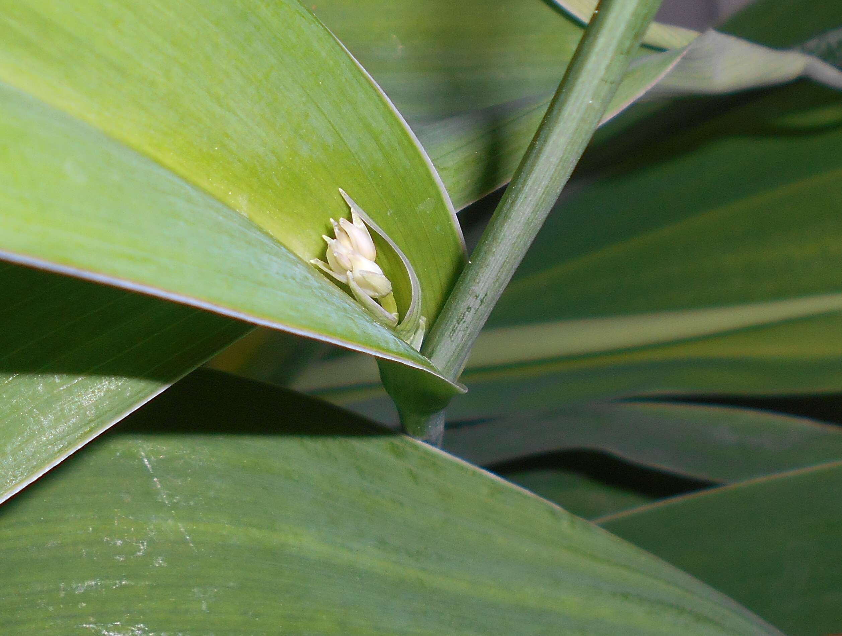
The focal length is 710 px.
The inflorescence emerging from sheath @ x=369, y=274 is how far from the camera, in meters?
0.120m
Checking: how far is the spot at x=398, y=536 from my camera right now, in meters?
0.127m
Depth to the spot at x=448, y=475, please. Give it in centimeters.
13.2cm
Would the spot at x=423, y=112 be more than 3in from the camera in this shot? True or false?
true
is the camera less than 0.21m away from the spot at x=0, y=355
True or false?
true
